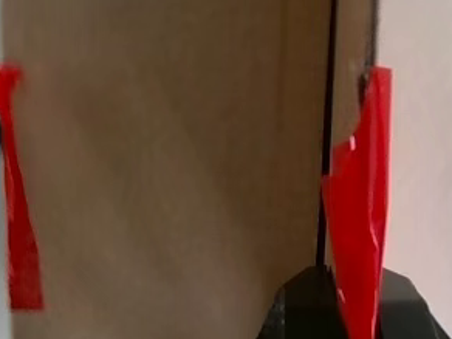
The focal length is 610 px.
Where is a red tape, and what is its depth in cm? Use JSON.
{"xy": [3, 75], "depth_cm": 10.9}
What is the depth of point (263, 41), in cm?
10.8
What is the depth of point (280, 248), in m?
0.109
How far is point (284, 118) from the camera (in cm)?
10.9
